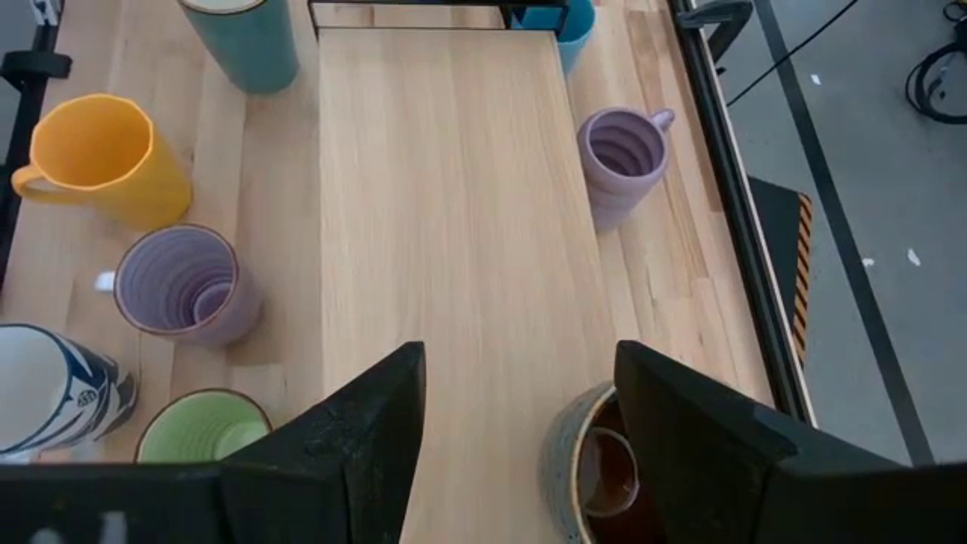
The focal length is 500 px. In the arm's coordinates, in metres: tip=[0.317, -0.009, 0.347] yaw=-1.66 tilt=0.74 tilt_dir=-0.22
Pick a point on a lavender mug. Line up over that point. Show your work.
Lavender mug: at (623, 141)
Going straight down, the gripper lands at: (457, 429)
Gap right in the image ≈ 0.158 m
Gap up in the image ≈ 0.272 m
Image right, in the arm's axes = (cos(yaw), sin(yaw)) = (cos(-1.66), sin(-1.66)) = (-0.089, -0.996)
Image up, in the arm's axes = (-sin(yaw), cos(yaw)) = (0.996, -0.089)
Move = gap right × image right + gap up × image up = 0.158 × (-0.089, -0.996) + 0.272 × (0.996, -0.089) = (0.257, -0.182) m
Target = tip + move = (0.317, -0.009) + (0.257, -0.182) = (0.574, -0.191) m
Distance to move = √(0.257² + (-0.182)²) = 0.315 m
Lined up to begin with (within 0.02 m)? 0.315 ≥ 0.02, so no
